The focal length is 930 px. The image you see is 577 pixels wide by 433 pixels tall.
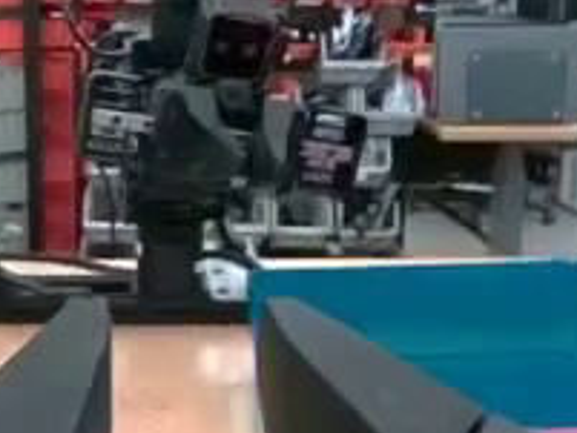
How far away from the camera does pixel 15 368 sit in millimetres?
81

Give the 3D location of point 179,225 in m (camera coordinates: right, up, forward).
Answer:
(-0.093, -0.007, 0.773)

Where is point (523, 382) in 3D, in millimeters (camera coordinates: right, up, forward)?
(125, -91, 555)

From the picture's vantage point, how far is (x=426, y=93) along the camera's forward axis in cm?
264.4

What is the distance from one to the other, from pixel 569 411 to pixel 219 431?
7.98 inches

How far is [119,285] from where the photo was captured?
0.825 metres

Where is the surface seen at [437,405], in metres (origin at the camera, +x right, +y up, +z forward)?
(0.012, -0.015, 0.081)

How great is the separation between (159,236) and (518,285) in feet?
0.910

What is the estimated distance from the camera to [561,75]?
2.672m

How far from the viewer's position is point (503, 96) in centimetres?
264.0

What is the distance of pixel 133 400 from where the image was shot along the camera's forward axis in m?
0.635

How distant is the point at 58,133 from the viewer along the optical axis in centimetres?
297.4

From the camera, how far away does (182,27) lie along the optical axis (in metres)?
0.646

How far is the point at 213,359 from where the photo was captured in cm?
71.6
